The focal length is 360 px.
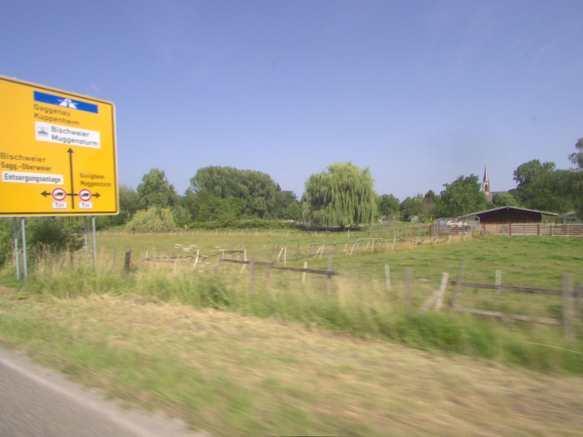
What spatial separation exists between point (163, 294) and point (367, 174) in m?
63.9

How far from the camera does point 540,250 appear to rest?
32.8 meters

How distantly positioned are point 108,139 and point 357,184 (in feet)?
188

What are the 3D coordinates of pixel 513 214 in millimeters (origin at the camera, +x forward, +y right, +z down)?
(49994, 31900, -580)

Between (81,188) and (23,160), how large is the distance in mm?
1511

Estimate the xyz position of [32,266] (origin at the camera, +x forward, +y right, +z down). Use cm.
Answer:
(1188, -832, 149)

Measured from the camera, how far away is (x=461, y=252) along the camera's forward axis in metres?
31.1

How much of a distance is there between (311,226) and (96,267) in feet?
228

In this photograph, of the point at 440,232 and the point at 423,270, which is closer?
the point at 423,270

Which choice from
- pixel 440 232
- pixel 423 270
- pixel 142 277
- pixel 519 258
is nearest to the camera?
pixel 142 277

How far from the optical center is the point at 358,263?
24.3 meters

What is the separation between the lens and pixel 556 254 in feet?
87.7

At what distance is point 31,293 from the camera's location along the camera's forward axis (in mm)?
8664

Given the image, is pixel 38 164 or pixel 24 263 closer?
pixel 38 164

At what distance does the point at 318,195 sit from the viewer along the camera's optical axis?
68.7 meters

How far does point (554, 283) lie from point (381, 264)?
9.90 meters

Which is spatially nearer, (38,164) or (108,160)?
(38,164)

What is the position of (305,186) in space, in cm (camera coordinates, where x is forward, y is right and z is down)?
(7177, 285, -616)

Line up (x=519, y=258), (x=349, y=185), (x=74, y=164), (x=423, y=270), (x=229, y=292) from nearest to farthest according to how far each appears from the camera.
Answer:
1. (x=229, y=292)
2. (x=74, y=164)
3. (x=423, y=270)
4. (x=519, y=258)
5. (x=349, y=185)

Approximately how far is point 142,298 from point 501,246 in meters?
38.3

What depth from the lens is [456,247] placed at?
36319 mm

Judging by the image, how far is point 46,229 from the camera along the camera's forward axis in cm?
1264

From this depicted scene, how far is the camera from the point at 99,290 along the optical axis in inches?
347
